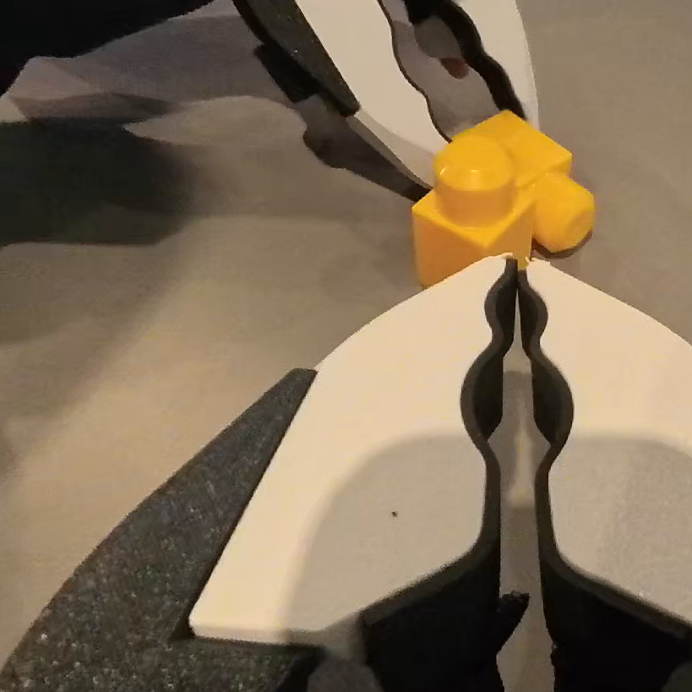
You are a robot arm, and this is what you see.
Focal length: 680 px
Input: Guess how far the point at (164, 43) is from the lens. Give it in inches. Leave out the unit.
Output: 15.2
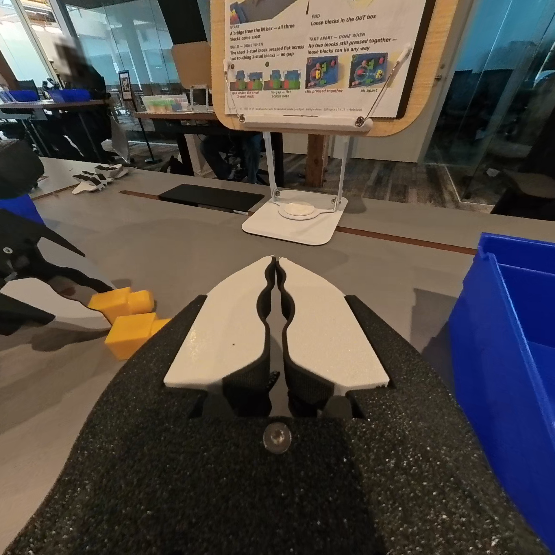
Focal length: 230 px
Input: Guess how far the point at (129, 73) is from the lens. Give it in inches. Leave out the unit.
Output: 162.1
